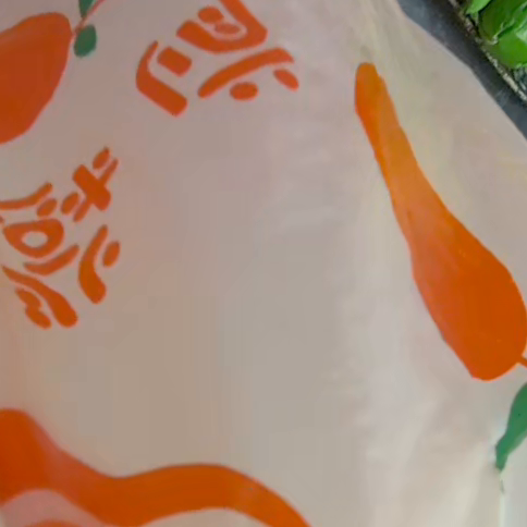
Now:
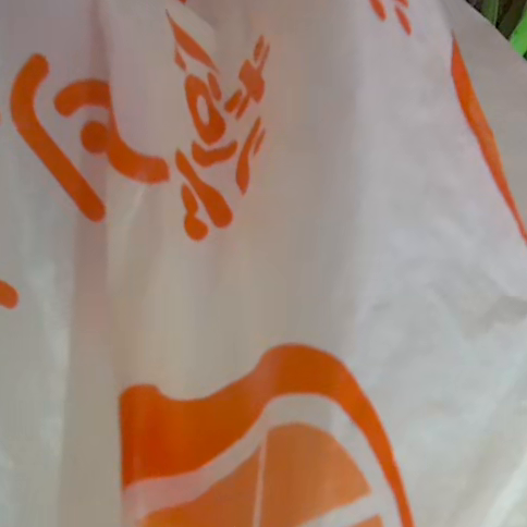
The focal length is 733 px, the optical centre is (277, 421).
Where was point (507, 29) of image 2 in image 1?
out of view
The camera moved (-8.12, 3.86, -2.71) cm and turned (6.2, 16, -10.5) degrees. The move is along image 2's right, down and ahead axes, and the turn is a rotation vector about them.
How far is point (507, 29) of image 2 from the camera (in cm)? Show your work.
Same point in image 1: out of view, so can't triangulate
Estimated depth ≈ 34.4 cm
